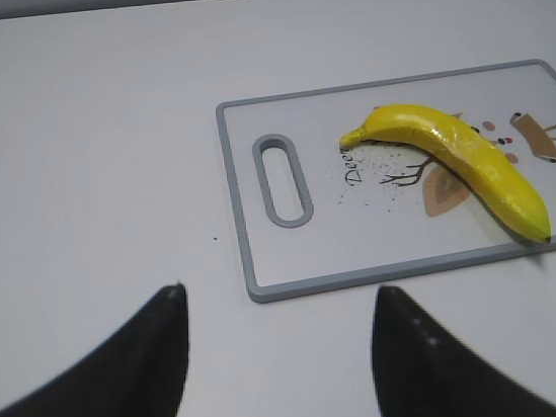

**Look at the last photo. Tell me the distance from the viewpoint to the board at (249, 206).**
42.7 centimetres

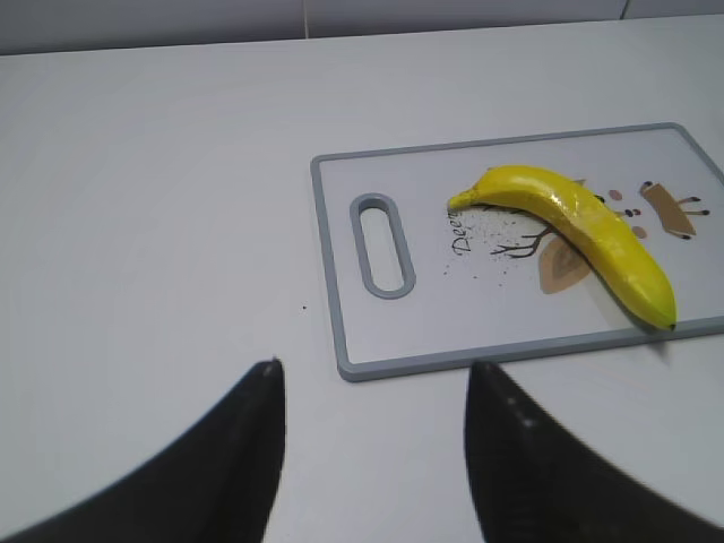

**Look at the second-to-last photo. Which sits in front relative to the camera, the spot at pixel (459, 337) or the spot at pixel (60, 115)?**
the spot at pixel (459, 337)

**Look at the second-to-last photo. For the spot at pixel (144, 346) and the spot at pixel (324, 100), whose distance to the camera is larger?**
the spot at pixel (324, 100)

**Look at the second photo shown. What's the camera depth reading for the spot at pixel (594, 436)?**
34.9 centimetres

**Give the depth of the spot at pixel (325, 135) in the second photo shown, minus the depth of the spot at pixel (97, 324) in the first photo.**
17.4 centimetres

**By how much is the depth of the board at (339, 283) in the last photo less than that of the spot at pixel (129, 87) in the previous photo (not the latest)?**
11.9 centimetres

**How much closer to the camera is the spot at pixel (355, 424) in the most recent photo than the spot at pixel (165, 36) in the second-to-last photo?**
24.3 centimetres

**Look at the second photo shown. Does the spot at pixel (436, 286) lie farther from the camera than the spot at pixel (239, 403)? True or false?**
true

